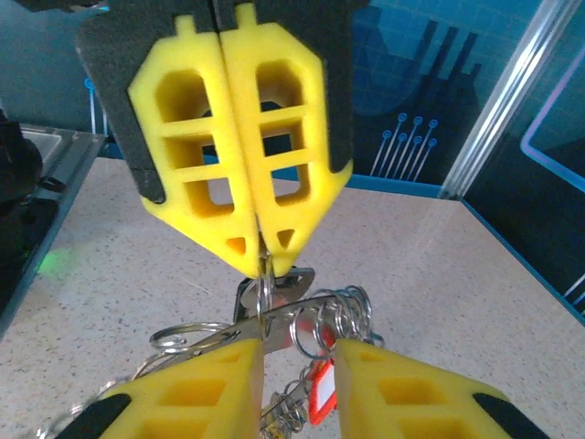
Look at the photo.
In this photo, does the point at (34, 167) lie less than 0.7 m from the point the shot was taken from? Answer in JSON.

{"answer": true}

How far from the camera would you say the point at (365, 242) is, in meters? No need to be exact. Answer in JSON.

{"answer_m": 0.55}

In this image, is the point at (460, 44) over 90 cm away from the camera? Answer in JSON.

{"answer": false}

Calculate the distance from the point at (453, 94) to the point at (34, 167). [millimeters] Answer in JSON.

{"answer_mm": 693}

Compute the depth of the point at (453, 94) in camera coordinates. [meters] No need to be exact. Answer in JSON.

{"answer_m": 0.69}

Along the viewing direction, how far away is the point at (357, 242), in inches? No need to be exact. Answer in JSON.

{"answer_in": 21}

